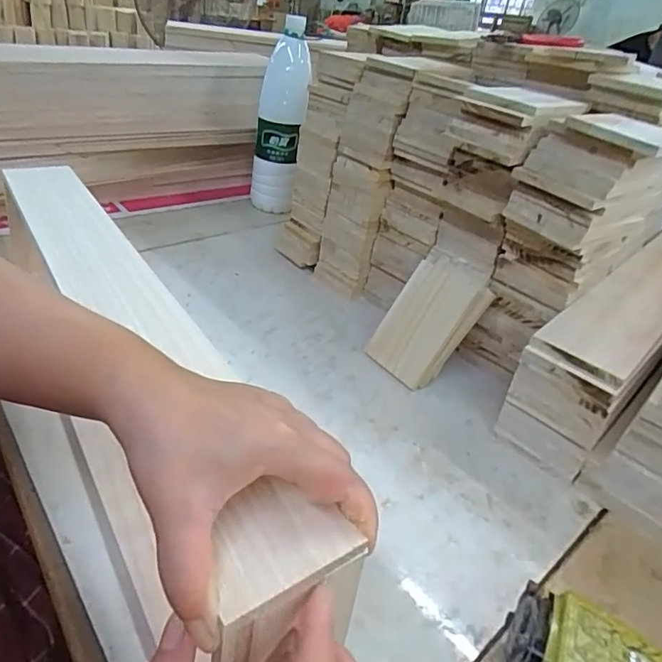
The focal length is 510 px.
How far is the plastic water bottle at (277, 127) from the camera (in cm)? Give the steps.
Endpoints: (297, 15), (264, 212)
Actual size: about 34.8 cm
Apparent size = sqrt((297 - 264)^2 + (212 - 15)^2) = 200 px
Depth = focal length * actual size / apparent size = 510 * 34.8 / 200 = 88.7 cm
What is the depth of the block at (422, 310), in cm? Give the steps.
Endpoints: (468, 266), (388, 373)
Actual size: about 14.7 cm
Apparent size = sqrt((468 - 388)^2 + (373 - 266)^2) = 134 px
Depth = focal length * actual size / apparent size = 510 * 14.7 / 134 = 55.9 cm
